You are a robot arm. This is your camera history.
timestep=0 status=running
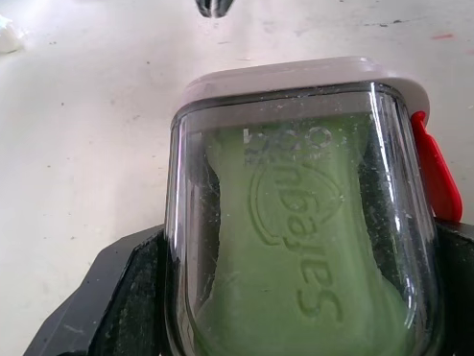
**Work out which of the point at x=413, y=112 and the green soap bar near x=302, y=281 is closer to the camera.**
green soap bar near x=302, y=281

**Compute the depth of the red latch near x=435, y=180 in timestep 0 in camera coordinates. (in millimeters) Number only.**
91

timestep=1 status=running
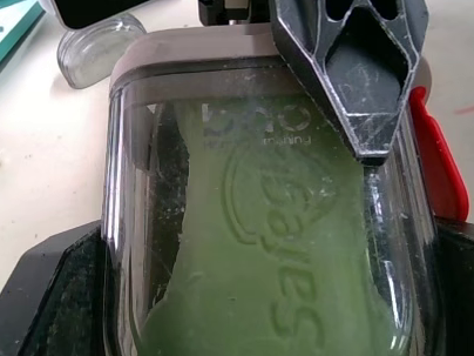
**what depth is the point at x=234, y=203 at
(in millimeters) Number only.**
84

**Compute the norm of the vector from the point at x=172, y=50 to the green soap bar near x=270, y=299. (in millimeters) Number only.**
56

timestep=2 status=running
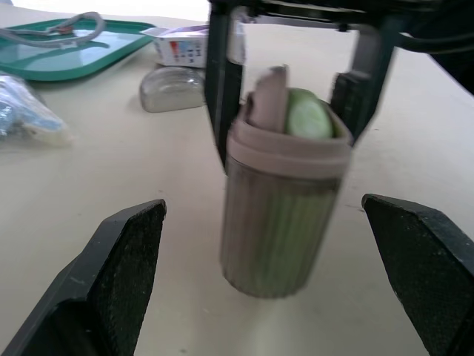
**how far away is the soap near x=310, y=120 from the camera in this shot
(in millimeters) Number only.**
99

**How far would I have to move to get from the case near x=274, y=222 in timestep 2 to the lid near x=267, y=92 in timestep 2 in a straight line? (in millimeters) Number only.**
46

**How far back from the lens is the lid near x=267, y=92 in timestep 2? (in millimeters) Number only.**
102

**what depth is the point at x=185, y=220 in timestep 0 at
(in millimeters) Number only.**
88

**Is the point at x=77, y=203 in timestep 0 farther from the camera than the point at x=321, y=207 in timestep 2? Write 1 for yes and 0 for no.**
1

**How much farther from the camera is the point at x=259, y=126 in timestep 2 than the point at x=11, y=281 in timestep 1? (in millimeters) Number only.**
30

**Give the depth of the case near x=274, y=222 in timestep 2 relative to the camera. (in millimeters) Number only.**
104

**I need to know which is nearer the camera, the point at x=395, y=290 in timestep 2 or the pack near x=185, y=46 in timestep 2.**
point at x=395, y=290 in timestep 2

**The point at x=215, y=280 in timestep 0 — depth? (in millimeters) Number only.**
79

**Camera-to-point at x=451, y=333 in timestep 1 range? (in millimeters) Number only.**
81

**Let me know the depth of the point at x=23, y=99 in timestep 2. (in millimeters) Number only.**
246

